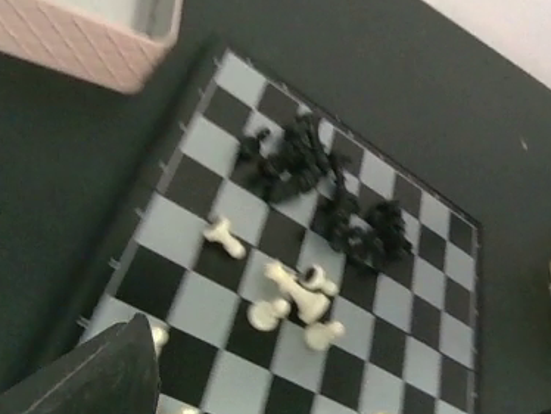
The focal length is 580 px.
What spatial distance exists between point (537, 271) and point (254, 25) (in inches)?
13.88

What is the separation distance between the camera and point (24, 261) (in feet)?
0.955

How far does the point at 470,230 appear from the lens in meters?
0.482

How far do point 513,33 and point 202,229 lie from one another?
580mm

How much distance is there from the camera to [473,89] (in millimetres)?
616

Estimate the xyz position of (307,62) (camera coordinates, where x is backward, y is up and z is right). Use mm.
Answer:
(-470, 119, 26)

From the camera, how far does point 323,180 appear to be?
15.83 inches

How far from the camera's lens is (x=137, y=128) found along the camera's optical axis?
1.163 ft

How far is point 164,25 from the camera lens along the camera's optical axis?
1.160 ft

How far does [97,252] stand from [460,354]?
260 mm

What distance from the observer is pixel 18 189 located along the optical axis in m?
0.303

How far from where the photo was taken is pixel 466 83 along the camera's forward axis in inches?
24.16

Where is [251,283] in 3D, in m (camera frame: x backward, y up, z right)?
(-0.336, -0.043, -0.013)

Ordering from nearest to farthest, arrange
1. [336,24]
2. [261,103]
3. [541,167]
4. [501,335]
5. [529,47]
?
1. [261,103]
2. [501,335]
3. [336,24]
4. [541,167]
5. [529,47]

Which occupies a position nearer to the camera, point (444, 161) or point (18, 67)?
point (18, 67)

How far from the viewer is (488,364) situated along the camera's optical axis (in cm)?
44.4

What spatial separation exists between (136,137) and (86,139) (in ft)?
0.096

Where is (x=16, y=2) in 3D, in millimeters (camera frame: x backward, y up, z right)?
(-296, 102, -127)

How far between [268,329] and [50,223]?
0.413 feet

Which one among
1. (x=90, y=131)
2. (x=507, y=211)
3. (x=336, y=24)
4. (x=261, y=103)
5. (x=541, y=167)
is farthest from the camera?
(x=541, y=167)

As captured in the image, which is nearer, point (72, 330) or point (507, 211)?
point (72, 330)

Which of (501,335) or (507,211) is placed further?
(507,211)

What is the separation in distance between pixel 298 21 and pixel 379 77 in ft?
0.303
